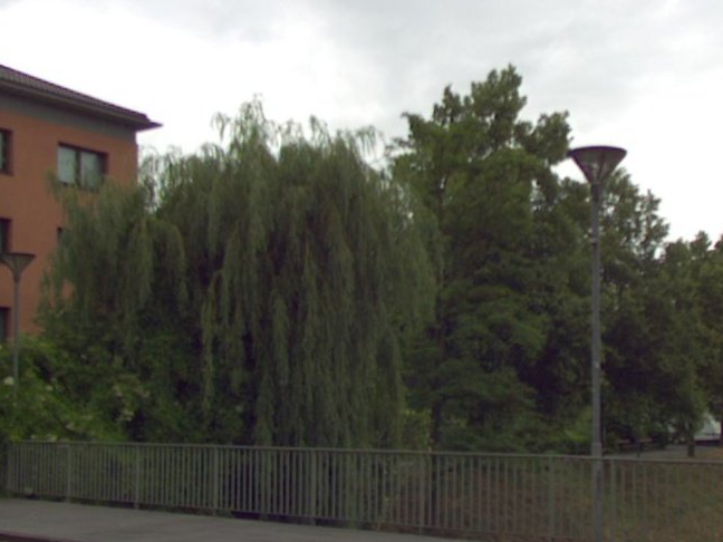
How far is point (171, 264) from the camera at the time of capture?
22.7 metres

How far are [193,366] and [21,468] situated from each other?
439cm

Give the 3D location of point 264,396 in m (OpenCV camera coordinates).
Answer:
(-2.00, 2.46, 22.30)

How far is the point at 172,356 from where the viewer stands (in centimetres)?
2254

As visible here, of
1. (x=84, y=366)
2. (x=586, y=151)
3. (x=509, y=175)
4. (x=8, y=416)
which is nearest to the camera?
(x=586, y=151)

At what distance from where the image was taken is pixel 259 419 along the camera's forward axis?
22.2 m

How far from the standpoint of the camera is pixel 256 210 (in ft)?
72.3

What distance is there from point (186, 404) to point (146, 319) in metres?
1.98

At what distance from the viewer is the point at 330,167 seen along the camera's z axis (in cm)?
2323

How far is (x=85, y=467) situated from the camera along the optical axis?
65.7 ft

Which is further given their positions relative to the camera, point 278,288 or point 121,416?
point 278,288

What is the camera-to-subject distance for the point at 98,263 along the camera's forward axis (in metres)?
23.3

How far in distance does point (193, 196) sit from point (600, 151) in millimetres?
12946

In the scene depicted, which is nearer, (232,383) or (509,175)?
(232,383)

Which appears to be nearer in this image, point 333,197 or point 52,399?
point 52,399

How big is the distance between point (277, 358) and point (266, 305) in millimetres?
1536

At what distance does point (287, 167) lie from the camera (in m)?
24.2

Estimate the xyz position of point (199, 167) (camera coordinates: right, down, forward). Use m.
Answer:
(-3.43, -2.06, 23.45)

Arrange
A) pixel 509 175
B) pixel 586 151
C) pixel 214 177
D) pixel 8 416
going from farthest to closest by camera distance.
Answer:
1. pixel 509 175
2. pixel 214 177
3. pixel 8 416
4. pixel 586 151

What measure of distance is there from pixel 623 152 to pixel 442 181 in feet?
66.2

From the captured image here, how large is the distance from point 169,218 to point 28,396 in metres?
5.45

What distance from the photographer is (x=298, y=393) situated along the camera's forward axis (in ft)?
72.7

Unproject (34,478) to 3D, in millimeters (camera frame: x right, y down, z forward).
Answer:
(-5828, 3569, 19457)
